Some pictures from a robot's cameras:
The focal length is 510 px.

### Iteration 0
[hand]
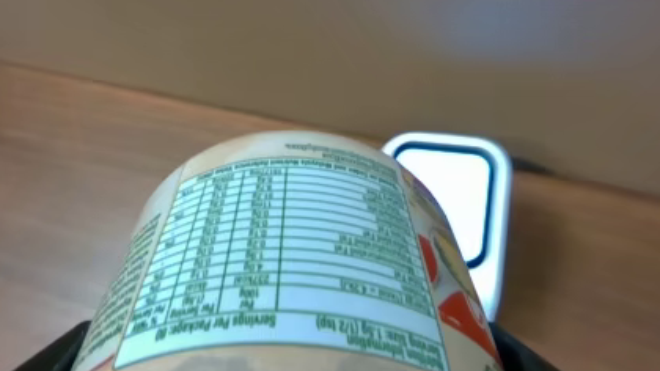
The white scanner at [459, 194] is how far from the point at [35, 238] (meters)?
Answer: They're about 0.404 meters apart.
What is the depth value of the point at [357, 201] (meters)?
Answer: The depth is 0.083 meters.
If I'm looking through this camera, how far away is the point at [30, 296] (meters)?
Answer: Roughly 0.453 meters.

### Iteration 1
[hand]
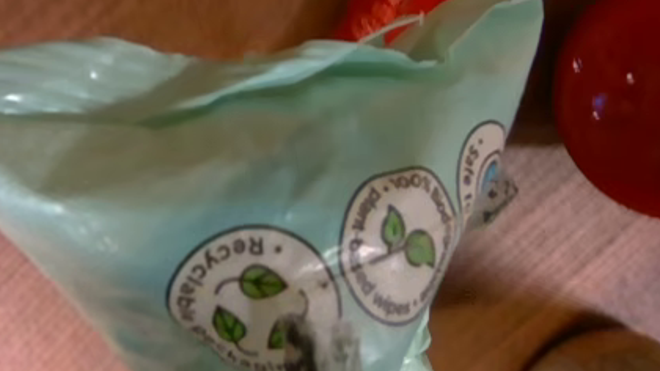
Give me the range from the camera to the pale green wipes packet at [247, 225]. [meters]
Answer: It's about 0.063 meters away.
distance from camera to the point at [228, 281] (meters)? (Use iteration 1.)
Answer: Looks like 0.062 meters.
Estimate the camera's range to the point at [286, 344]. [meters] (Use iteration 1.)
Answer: Close to 0.063 meters.
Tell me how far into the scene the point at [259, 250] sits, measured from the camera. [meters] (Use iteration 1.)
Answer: Estimated at 0.063 meters.
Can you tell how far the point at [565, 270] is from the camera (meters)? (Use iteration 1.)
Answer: 0.172 meters from the camera.
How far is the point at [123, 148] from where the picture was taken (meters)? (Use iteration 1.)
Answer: I'd estimate 0.064 meters.
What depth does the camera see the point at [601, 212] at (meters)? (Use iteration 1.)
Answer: Looks like 0.171 meters.
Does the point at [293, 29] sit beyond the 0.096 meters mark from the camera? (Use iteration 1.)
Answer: Yes.
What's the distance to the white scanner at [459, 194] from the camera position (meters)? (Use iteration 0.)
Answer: Roughly 0.356 meters from the viewpoint.
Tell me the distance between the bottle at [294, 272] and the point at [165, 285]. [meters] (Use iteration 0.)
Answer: Estimated: 0.019 meters.
